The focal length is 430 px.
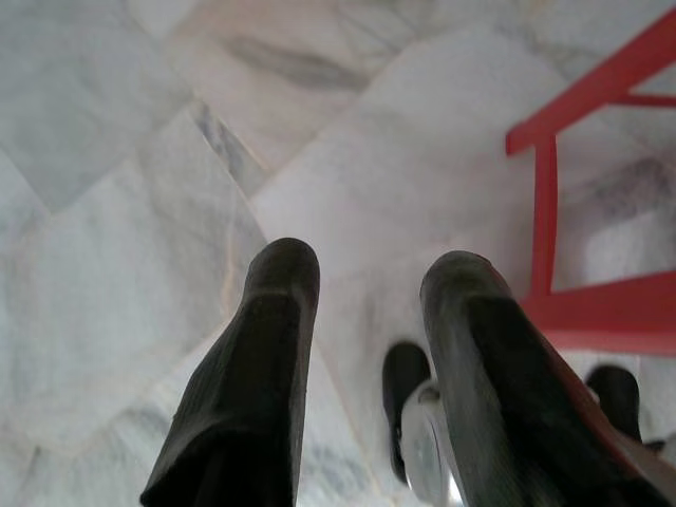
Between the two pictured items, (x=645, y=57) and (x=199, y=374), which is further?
(x=645, y=57)

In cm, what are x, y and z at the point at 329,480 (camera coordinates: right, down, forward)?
(-1.4, 33.2, 61.9)

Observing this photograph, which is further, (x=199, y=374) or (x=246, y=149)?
(x=246, y=149)

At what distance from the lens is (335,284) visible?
0.652m

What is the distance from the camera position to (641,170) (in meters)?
0.640

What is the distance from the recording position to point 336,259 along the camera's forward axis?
65.7 centimetres

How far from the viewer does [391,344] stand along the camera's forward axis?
63.3 cm

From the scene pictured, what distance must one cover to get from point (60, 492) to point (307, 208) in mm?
580

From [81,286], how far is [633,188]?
873mm

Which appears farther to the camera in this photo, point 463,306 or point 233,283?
point 233,283

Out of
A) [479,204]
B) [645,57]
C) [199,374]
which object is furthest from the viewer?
[479,204]

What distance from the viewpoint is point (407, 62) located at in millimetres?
688

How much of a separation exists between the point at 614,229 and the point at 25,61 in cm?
105.5

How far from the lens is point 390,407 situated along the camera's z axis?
1.972 feet

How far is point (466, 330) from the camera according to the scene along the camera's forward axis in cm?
7.3

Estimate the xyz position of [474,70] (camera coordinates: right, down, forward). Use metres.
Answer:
(0.216, -0.288, 0.678)

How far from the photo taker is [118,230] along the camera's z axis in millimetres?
696

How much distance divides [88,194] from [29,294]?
0.188 m

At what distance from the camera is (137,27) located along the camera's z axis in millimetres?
753

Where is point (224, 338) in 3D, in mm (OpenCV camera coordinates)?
(-19, 14, 70)

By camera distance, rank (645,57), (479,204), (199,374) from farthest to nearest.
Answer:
(479,204) → (645,57) → (199,374)

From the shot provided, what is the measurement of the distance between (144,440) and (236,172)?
44.0 centimetres

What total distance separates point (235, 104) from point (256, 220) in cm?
19.8
